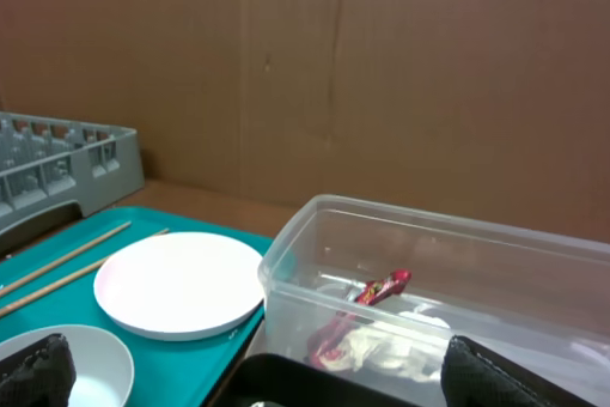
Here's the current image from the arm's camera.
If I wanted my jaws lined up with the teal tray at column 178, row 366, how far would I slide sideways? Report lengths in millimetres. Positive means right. -67
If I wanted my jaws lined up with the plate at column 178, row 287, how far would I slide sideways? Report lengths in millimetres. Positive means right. -86
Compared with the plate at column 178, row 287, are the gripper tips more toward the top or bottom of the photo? bottom
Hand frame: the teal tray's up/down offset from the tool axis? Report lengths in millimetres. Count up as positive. -183
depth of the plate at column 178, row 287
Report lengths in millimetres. 420
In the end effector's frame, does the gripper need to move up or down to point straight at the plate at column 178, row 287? down
